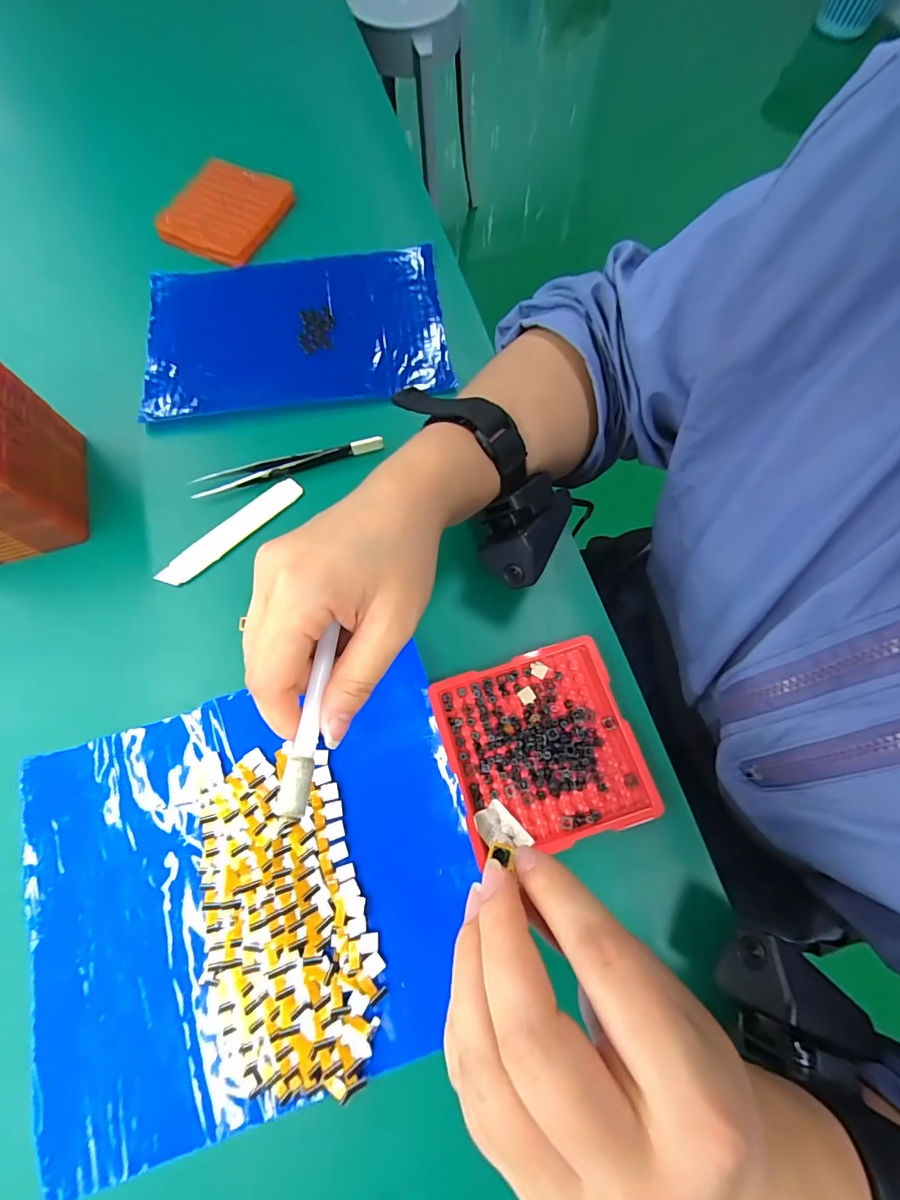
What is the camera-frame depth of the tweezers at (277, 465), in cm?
30.8
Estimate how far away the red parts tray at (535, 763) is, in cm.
25.4
